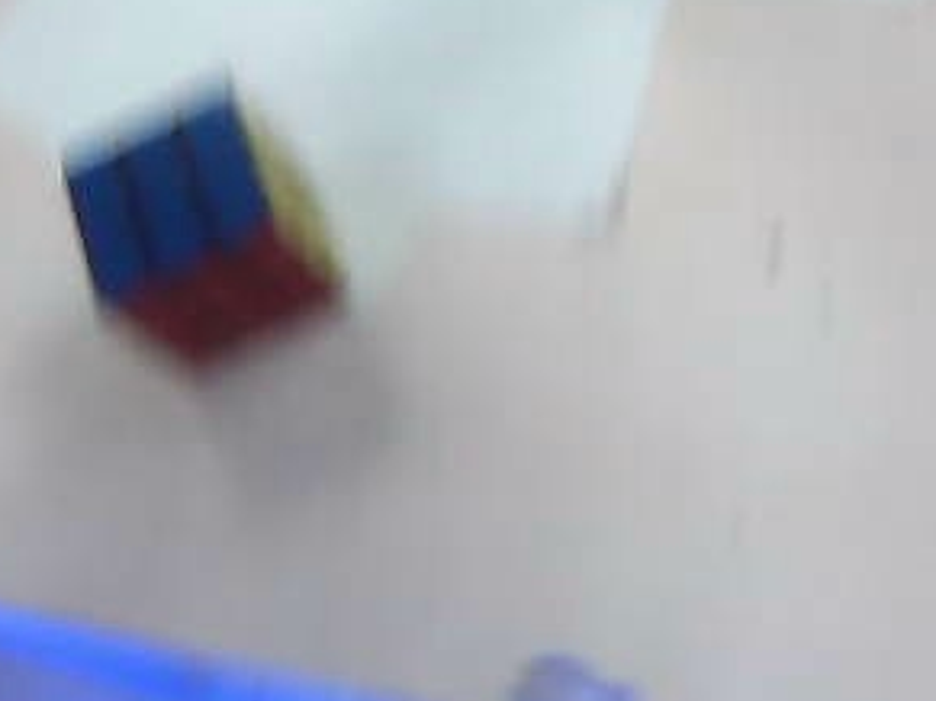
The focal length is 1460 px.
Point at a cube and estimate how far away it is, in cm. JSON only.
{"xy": [204, 236], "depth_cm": 40.9}
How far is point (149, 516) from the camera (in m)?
0.439
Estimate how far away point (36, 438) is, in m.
0.464
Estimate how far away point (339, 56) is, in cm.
50.2
